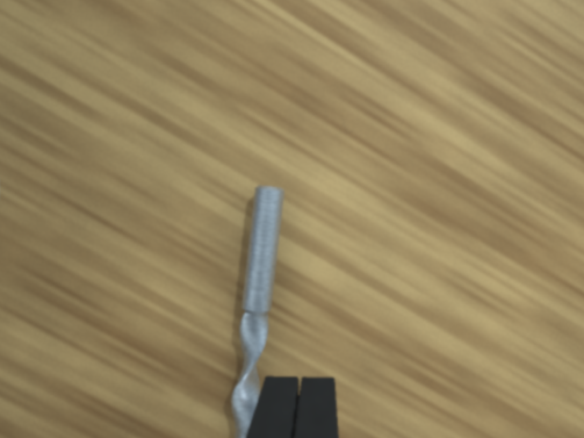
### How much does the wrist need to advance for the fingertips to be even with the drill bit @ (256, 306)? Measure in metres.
roughly 0.022 metres

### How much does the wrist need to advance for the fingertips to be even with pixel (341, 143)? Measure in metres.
roughly 0.047 metres

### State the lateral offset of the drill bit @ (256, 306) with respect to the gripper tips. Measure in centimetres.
1.5 centimetres to the left

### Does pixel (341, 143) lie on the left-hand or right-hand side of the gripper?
right

